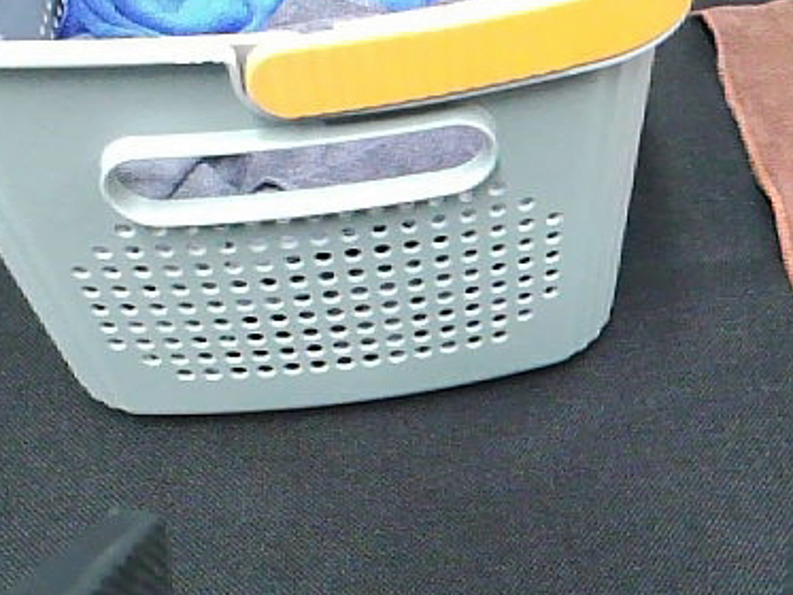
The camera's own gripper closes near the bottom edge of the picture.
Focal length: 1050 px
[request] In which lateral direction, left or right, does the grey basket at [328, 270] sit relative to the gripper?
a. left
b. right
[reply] a.
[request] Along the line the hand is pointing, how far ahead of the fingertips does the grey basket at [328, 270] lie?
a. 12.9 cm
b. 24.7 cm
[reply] b.
